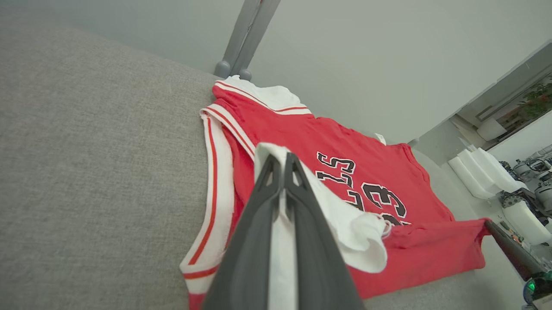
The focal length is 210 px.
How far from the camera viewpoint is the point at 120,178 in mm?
148

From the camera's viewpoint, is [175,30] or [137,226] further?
[175,30]

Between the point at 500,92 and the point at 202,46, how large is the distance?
4804mm

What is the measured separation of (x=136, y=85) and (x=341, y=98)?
27.26 inches

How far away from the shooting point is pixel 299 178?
9.1cm

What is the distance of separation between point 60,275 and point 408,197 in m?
0.390

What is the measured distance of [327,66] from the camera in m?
0.661

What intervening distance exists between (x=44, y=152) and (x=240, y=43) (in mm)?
517

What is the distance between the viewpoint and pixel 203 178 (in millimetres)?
180

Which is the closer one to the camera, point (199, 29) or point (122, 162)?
point (122, 162)

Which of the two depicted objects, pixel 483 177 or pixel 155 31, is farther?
pixel 483 177

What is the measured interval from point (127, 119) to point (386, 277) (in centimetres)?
28.6

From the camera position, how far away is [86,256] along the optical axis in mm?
114

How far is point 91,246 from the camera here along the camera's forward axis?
0.386 ft

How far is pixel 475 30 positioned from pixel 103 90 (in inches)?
38.49

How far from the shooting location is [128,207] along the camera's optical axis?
0.139 m

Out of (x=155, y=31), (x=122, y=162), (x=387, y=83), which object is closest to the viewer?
(x=122, y=162)

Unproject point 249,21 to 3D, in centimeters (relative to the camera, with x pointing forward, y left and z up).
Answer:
(52.4, 6.5, 31.9)

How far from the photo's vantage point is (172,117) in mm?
205

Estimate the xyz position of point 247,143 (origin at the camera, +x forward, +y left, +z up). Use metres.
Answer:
(0.217, 0.029, 0.005)

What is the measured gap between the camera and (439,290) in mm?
239

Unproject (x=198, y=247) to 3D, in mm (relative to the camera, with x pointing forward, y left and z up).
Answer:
(144, 53, -69)

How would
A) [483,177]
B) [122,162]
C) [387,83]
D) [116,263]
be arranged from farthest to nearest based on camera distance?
[483,177], [387,83], [122,162], [116,263]
